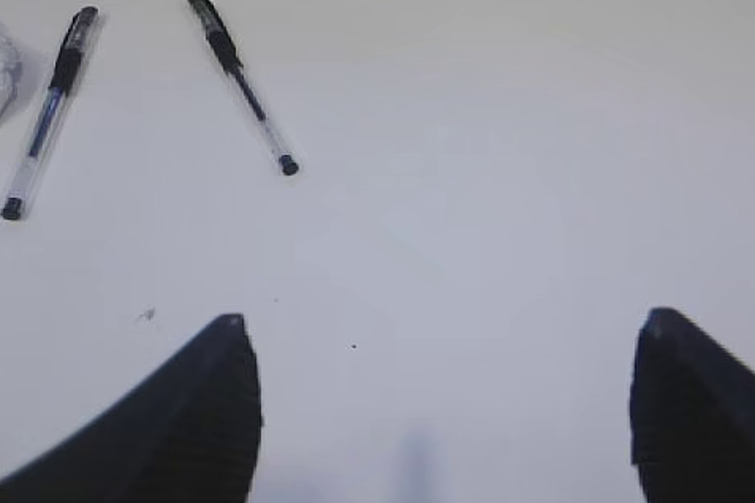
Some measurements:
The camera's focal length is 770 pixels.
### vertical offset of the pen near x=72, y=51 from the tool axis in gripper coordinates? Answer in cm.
4.9 down

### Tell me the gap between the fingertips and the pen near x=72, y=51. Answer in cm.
40.0

